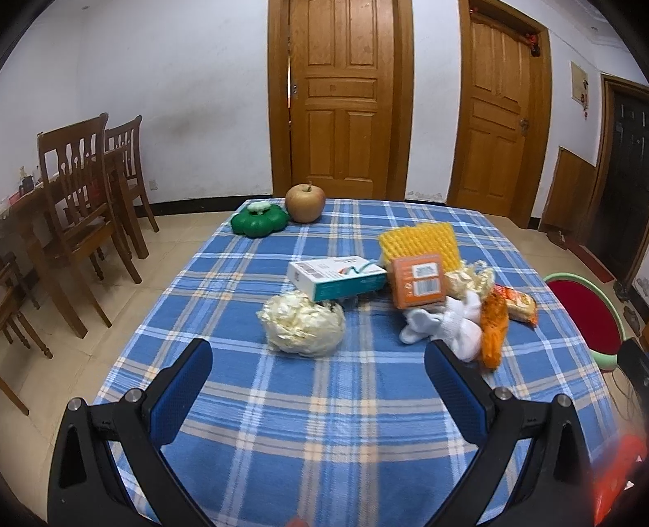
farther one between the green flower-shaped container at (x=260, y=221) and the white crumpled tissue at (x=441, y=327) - The green flower-shaped container.
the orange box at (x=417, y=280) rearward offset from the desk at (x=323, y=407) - 35 mm.
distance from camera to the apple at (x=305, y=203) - 399 mm.
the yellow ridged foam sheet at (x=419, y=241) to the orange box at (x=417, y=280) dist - 68 mm.
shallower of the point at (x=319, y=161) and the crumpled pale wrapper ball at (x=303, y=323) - The crumpled pale wrapper ball at (x=303, y=323).
